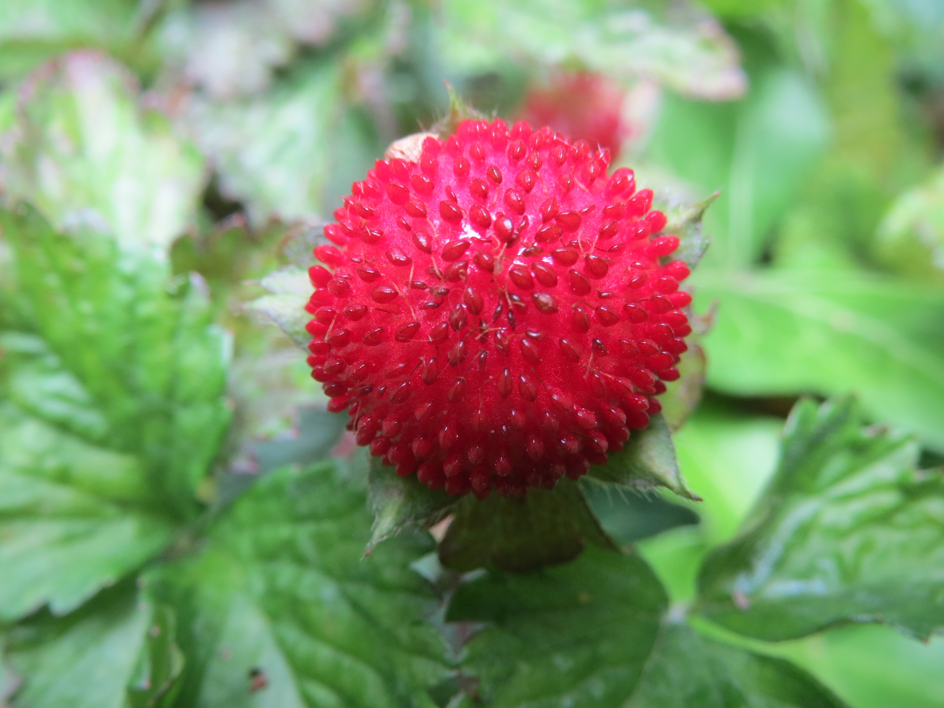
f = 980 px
> Give your best guess for how wide the mock strawberry fruit at (496, 310) is. Tell me briefly.
The width across the mock strawberry fruit at (496, 310) works out to 12mm.
> In this picture, how far from the camera is the mock strawberry fruit at (496, 310)? Tell me briefly.
The camera is separated from the mock strawberry fruit at (496, 310) by 30mm.
